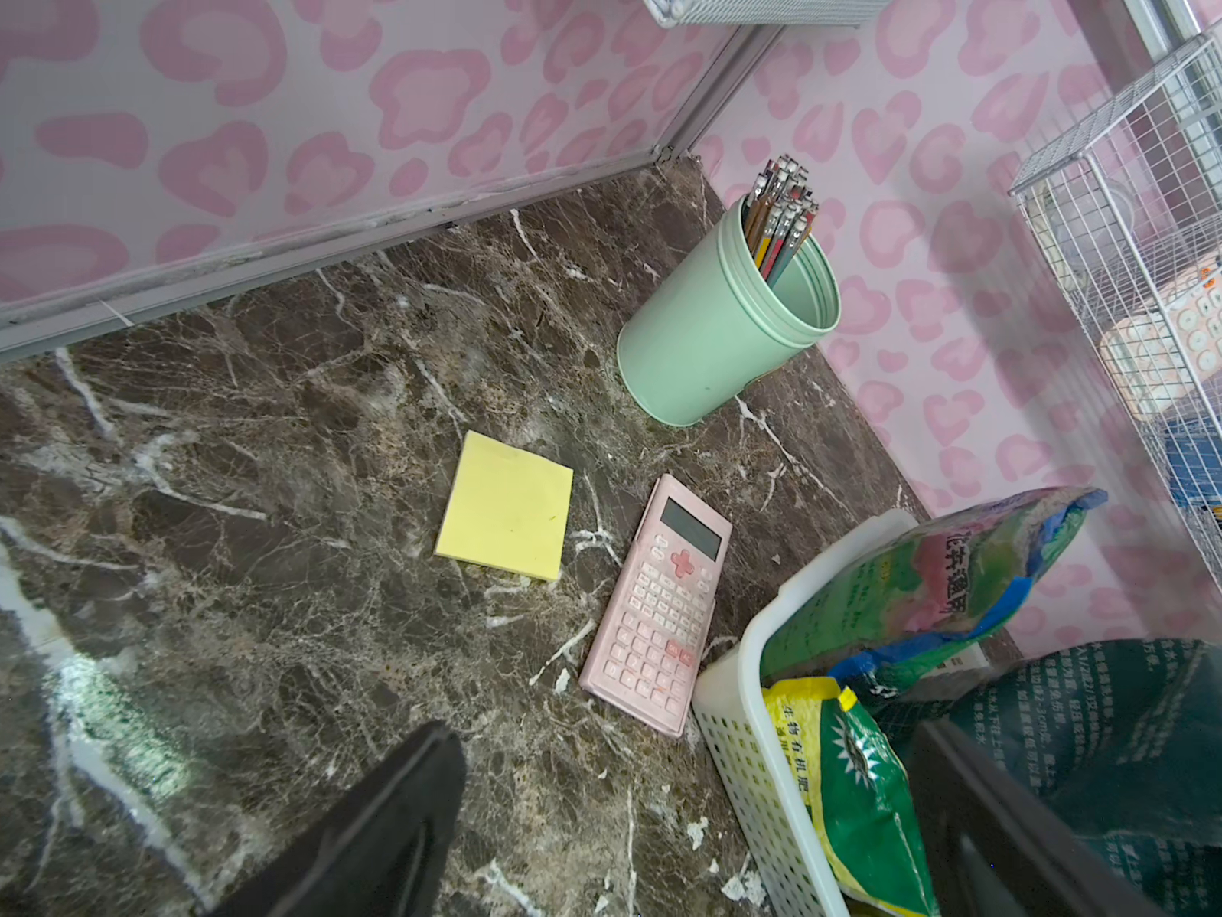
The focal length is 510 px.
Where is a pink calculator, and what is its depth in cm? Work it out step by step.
Location: (639, 673)
Edges: (628, 712), (707, 506)
Apparent size = √((707 - 628)² + (712 - 506)²) = 221 px
True size ≈ 15.7 cm
Depth = focal length · true size / apparent size = 510 · 15.7 / 221 = 36.2 cm
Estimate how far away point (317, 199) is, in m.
0.346
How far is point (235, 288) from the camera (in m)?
0.283
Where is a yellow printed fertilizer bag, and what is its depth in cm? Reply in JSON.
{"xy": [848, 771], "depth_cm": 27.4}
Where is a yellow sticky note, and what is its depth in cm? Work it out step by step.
Location: (506, 513)
Edges: (495, 567), (523, 451)
Apparent size = √((523 - 495)² + (567 - 451)²) = 119 px
True size ≈ 7.4 cm
Depth = focal length · true size / apparent size = 510 · 7.4 / 119 = 31.7 cm
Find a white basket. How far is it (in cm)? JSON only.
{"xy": [772, 835], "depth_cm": 31.4}
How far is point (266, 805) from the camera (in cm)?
22.4
